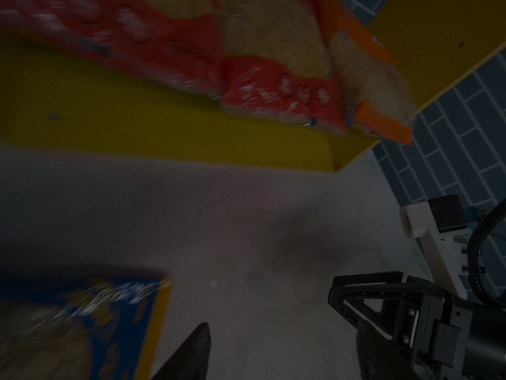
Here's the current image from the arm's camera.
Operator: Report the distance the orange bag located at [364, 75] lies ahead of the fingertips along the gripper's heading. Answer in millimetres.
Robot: 255 mm.
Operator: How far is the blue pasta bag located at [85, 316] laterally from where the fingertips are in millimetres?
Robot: Left: 170 mm.
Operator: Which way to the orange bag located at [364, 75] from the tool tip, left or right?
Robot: Right.
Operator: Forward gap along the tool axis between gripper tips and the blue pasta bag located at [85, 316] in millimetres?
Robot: 67 mm.
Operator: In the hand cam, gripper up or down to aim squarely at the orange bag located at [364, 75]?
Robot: Up.
